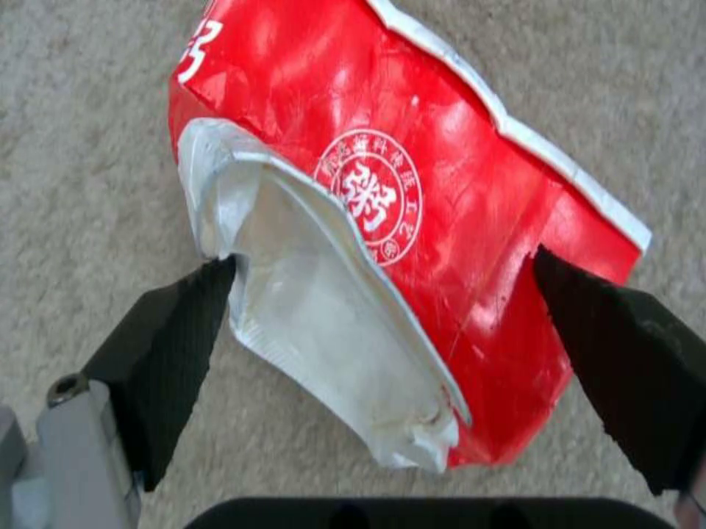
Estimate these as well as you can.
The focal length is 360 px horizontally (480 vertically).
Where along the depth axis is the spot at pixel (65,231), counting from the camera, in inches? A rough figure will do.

~6 inches

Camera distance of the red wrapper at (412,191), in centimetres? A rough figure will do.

~11 centimetres

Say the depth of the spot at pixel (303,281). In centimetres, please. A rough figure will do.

~12 centimetres

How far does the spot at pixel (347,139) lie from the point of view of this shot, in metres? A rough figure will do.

~0.12 metres

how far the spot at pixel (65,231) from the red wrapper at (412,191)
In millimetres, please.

~145 millimetres

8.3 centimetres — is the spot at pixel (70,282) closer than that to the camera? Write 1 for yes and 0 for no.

0

